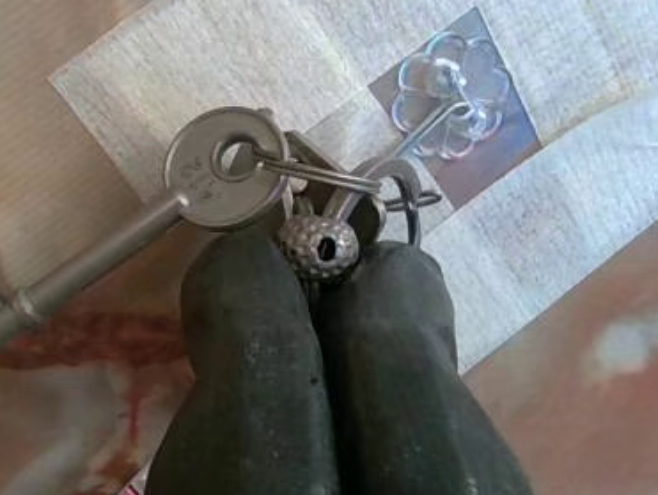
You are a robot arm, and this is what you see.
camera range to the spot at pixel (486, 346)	165 millimetres.
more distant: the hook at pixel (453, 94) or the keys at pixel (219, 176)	The hook.
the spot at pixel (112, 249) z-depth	114 millimetres.
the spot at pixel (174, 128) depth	121 millimetres.
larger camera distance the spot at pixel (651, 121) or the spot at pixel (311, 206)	The spot at pixel (651, 121).
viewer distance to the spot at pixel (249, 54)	120 millimetres.
